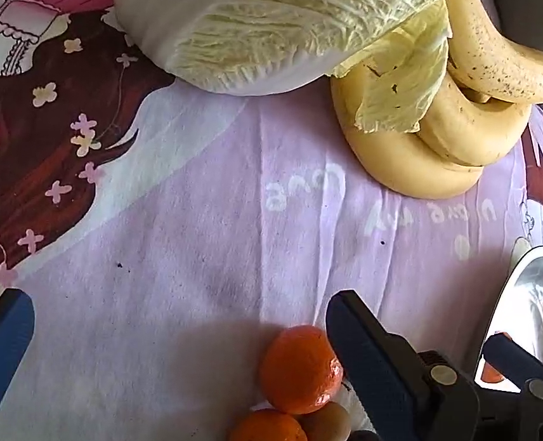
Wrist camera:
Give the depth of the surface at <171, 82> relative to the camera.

18.5cm

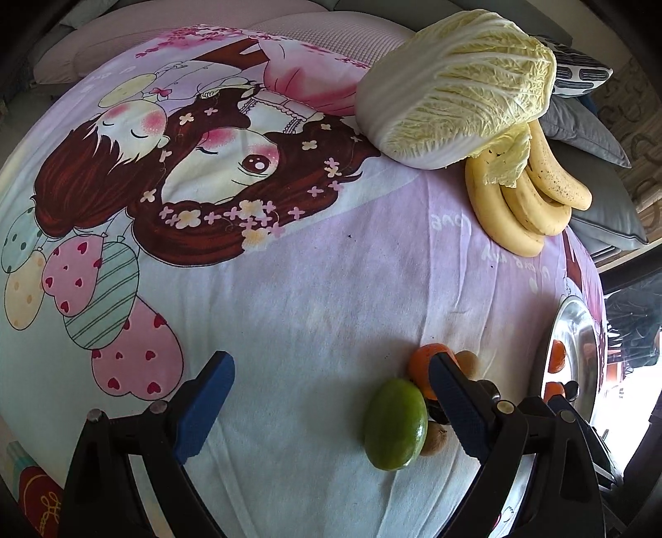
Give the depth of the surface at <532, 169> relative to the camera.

16.2cm

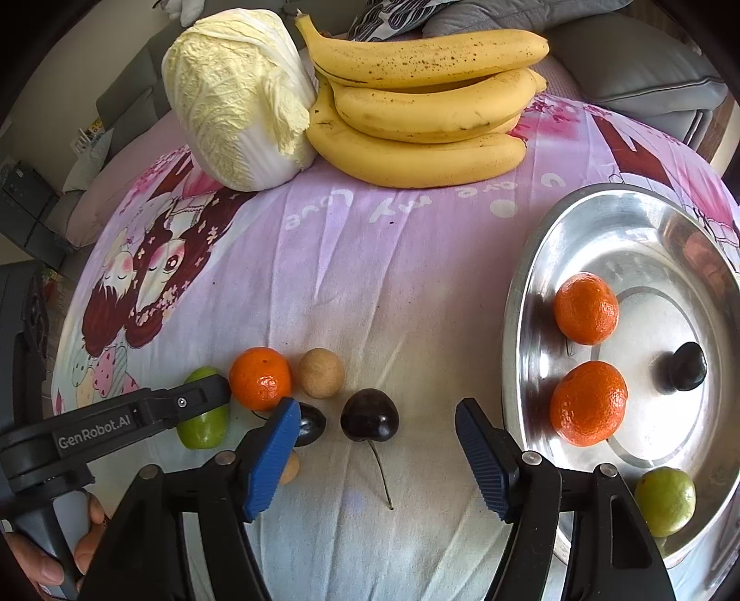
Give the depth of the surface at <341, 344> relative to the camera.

16.1cm

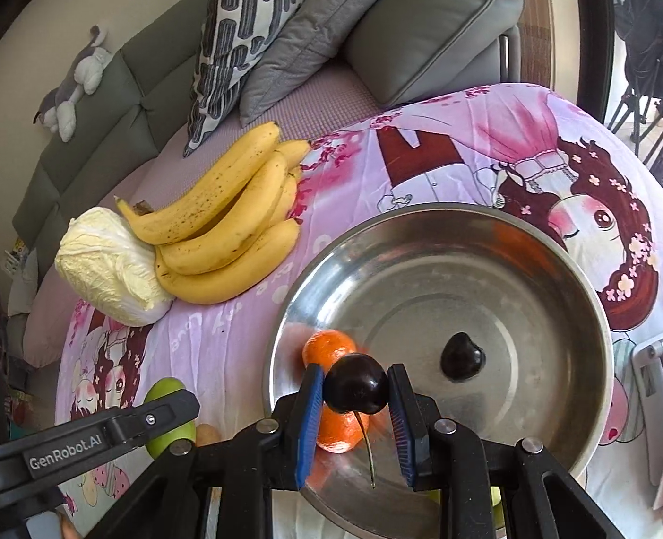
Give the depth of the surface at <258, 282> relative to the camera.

29.6cm

